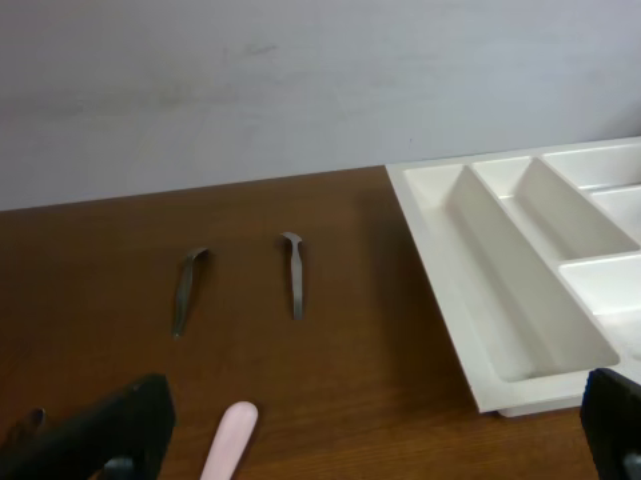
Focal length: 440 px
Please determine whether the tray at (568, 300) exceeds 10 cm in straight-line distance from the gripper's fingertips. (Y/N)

Y

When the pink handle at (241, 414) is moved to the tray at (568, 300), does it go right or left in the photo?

right

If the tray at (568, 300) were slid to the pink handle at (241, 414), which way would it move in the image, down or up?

down

